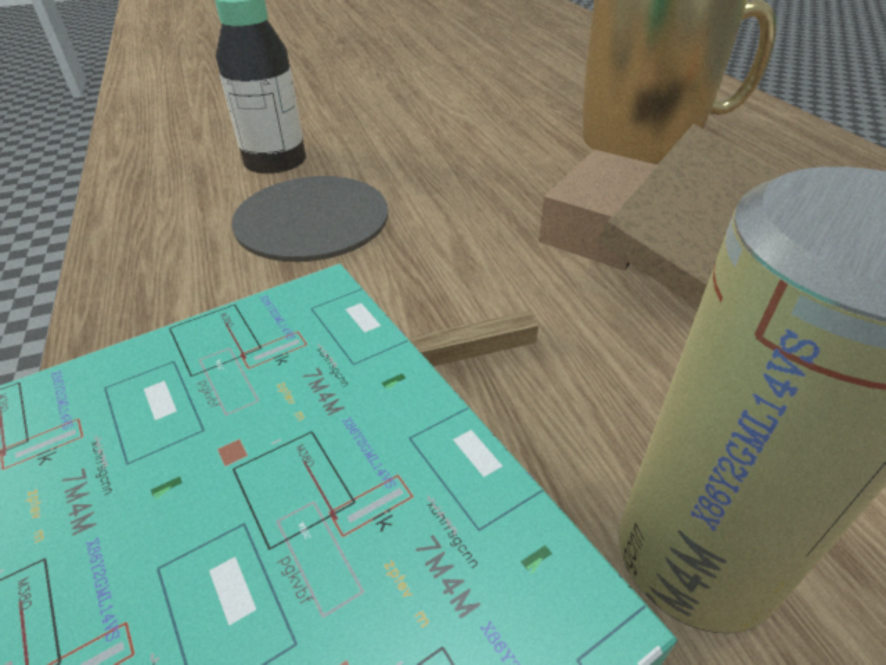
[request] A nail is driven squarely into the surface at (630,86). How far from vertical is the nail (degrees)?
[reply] 88 degrees
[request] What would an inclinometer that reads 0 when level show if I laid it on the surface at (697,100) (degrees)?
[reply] 86 degrees
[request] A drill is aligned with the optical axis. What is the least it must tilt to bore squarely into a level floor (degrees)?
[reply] 48 degrees
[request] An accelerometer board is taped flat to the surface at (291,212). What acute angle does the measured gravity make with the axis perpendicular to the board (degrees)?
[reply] 0 degrees
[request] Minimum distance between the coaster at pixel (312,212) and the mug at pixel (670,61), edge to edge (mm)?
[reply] 167 millimetres
